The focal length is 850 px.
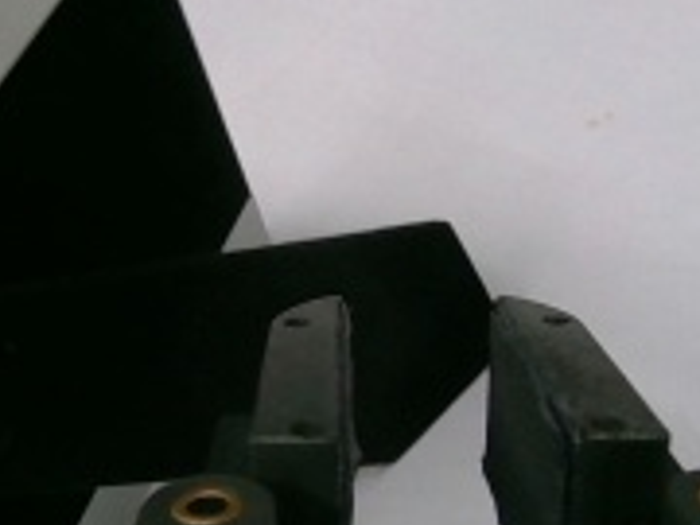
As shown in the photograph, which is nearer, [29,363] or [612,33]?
[29,363]

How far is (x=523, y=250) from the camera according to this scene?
24.5 centimetres

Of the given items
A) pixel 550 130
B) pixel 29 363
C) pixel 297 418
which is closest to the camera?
pixel 297 418

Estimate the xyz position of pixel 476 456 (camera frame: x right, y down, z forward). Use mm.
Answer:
(32, 50, 215)

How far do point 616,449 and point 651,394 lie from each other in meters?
0.148

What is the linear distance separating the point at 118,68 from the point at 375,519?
12.5 cm

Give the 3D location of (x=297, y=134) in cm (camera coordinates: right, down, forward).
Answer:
(-1.9, -4.5, 30.3)

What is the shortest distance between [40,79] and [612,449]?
0.124 m

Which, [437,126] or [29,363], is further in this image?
[437,126]

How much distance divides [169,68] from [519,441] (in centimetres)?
13.2

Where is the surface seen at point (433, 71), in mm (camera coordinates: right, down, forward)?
(29, -66, 297)

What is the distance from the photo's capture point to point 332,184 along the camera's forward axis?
0.931 ft

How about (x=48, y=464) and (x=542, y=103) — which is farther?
(x=542, y=103)

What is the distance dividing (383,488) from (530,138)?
0.119 m

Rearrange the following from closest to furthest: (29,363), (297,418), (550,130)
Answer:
1. (297,418)
2. (29,363)
3. (550,130)

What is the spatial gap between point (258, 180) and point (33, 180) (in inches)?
5.53

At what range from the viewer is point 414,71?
0.987ft

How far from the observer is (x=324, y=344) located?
93 millimetres

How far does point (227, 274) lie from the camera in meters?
0.163

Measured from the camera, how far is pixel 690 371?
20.9cm

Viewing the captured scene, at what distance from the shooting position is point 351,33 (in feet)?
1.063

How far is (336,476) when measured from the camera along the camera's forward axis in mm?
73

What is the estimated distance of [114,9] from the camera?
16.8 cm
